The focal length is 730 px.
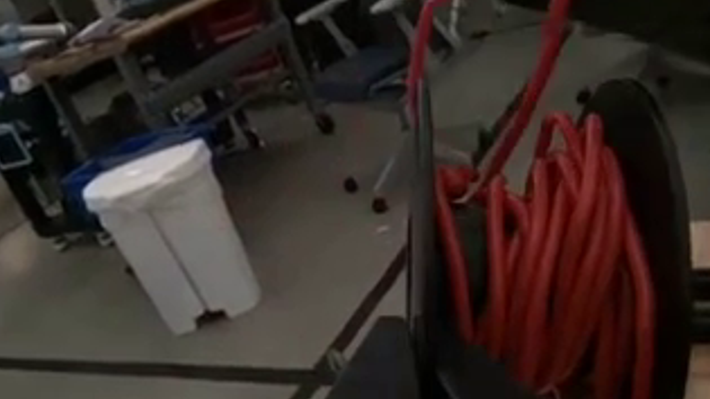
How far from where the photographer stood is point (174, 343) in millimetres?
2629

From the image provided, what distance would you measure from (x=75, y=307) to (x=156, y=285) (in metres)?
0.873

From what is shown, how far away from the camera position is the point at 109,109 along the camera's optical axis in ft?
12.189

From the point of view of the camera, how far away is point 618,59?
3.468 m

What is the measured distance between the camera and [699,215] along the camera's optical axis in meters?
2.186

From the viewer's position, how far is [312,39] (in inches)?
138.33

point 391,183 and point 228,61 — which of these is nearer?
point 391,183

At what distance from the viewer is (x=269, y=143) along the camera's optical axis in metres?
4.522

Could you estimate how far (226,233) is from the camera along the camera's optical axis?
8.479 ft

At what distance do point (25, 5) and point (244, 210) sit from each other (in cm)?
325.7

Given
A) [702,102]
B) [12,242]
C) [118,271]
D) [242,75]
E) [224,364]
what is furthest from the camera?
[12,242]

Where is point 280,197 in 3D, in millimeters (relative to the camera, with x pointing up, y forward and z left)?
(8, 3628, 366)

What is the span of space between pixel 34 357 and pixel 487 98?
238.7 centimetres

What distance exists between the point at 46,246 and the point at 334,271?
2.384 metres

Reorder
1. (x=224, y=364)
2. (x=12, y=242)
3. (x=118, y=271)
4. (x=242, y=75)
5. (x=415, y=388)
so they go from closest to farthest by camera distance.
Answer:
(x=415, y=388) < (x=224, y=364) < (x=118, y=271) < (x=242, y=75) < (x=12, y=242)

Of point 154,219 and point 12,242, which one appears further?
point 12,242

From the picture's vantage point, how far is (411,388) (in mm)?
80

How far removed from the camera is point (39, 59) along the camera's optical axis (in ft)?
11.606

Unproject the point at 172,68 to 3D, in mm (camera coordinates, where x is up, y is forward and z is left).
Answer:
(677, 3848, 949)

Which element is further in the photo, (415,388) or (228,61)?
(228,61)

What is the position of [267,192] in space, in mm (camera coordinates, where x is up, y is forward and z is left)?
(31, 3733, 445)

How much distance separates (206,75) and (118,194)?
4.345 ft

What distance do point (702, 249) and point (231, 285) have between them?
2.141 m
